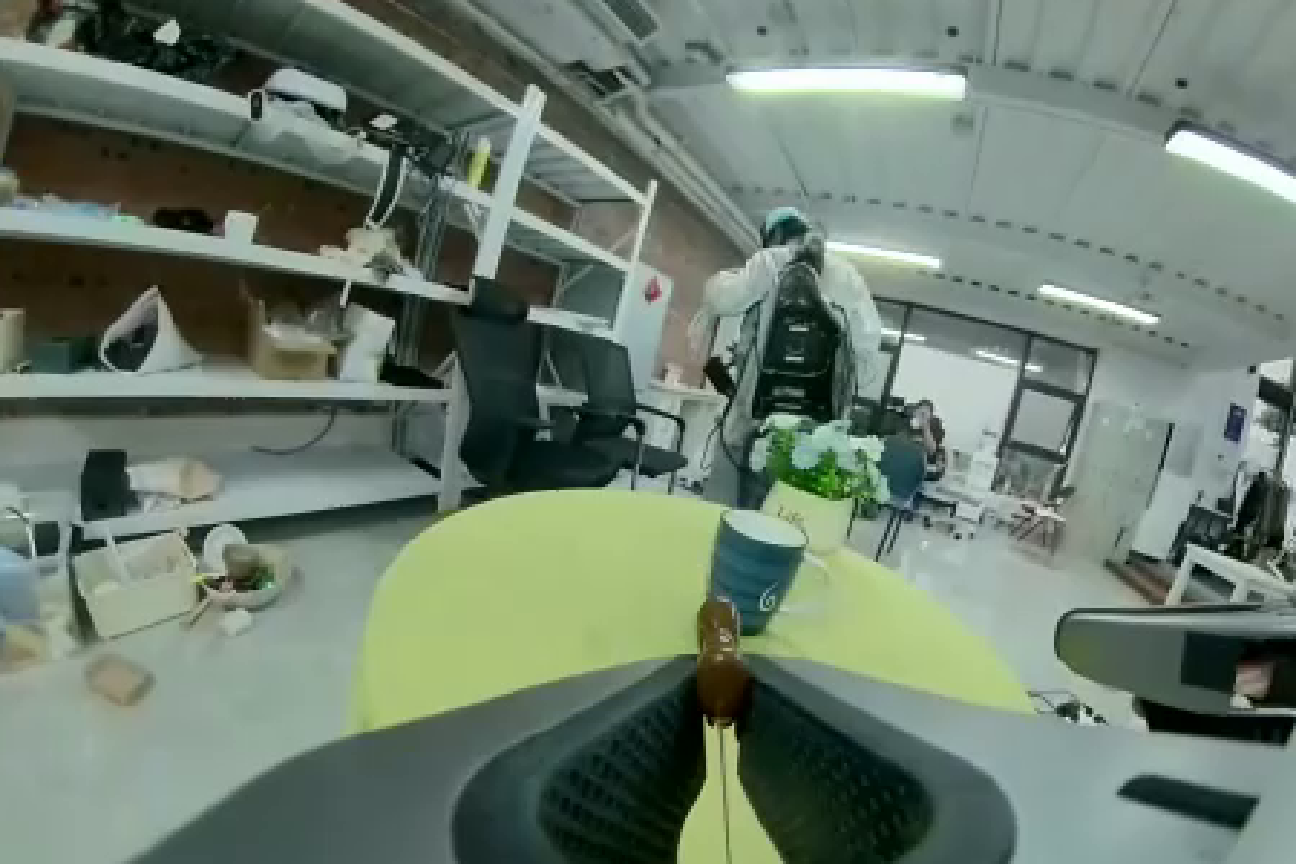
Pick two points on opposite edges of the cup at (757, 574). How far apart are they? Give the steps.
True size: about 7.2 cm
Opposite edges: (711, 556), (789, 587)
Apparent size = sqrt((789 - 711)^2 + (587 - 556)^2) = 84 px
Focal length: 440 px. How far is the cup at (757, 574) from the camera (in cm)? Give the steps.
Distance from the camera = focal length * true size / apparent size = 440 * 7.2 / 84 = 37.7 cm
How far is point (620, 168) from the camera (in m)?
3.162
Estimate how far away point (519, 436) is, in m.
1.532
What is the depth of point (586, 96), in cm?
243.3
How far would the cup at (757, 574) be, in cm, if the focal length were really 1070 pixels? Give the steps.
Distance from the camera = focal length * true size / apparent size = 1070 * 7.2 / 84 = 91.7 cm
